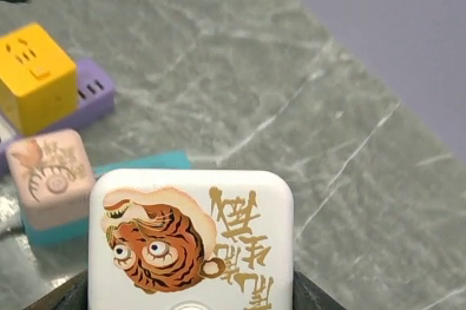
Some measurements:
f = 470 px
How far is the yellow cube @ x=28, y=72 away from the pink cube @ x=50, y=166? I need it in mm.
Looks like 92 millimeters.
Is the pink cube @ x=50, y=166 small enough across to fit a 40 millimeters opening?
no
